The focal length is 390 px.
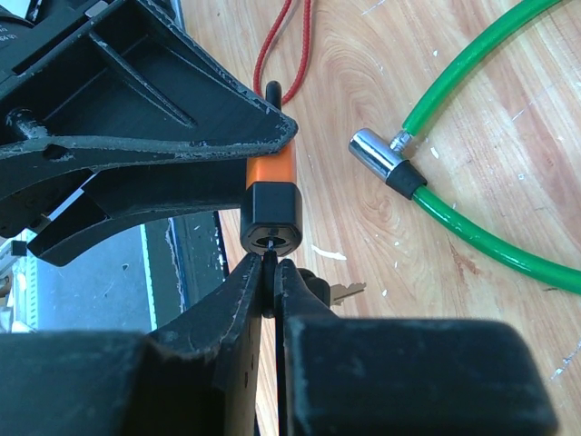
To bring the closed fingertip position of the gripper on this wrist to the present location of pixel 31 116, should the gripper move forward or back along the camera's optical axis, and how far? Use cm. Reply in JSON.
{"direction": "back", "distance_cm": 1.8}

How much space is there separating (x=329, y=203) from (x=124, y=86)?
0.19 m

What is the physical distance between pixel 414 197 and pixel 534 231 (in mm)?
69

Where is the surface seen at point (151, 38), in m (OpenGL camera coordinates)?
(-0.055, 0.070, -0.151)

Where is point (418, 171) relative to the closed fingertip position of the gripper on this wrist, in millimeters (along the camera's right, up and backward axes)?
(91, 48, -105)

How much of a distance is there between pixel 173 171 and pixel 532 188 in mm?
197

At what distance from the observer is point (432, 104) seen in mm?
254

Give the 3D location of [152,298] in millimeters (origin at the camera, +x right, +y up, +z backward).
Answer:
(-157, -91, -440)

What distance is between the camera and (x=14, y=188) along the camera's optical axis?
0.13 meters

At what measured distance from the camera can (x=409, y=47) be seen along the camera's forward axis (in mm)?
280

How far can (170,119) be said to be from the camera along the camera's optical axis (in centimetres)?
13.9

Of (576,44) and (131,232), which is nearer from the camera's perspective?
(576,44)

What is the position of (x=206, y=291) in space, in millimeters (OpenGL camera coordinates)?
(-84, -73, -387)

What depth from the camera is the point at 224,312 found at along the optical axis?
91mm

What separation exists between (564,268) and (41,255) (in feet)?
0.84

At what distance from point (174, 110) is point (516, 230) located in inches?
7.77

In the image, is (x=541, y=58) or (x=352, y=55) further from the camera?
(x=352, y=55)

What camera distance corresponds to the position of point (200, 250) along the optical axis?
40.1 centimetres

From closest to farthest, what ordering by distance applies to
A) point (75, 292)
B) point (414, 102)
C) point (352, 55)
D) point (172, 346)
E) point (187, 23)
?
point (172, 346)
point (414, 102)
point (352, 55)
point (187, 23)
point (75, 292)

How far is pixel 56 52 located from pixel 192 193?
0.08 metres

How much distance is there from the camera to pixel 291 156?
0.468 feet

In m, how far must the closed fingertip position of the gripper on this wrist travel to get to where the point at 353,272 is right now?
0.15

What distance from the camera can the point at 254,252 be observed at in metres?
0.15

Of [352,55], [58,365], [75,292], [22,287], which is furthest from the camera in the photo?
[22,287]

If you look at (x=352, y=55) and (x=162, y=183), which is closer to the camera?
(x=162, y=183)

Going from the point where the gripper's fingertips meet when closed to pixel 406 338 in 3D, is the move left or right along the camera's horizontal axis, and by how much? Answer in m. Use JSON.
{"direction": "right", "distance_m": 0.018}

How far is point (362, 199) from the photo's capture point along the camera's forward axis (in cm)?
29.0
